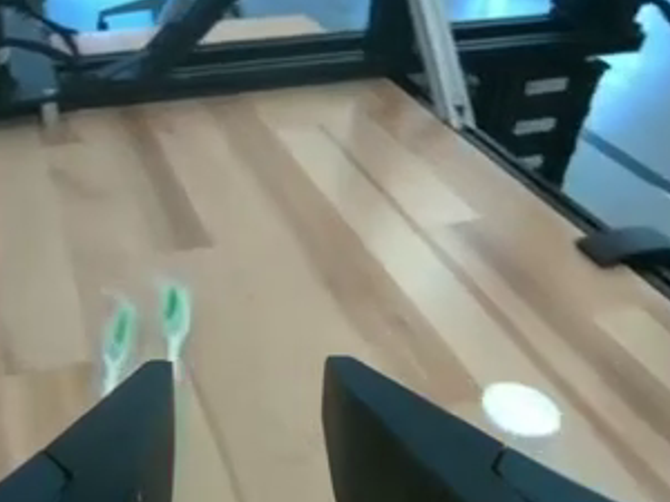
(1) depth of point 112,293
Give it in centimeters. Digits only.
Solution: 38.7
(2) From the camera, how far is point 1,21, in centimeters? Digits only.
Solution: 52.6
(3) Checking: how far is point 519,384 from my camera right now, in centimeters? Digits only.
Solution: 37.2
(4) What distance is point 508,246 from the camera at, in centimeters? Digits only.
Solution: 47.3
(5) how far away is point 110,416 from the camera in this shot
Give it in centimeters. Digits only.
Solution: 7.9
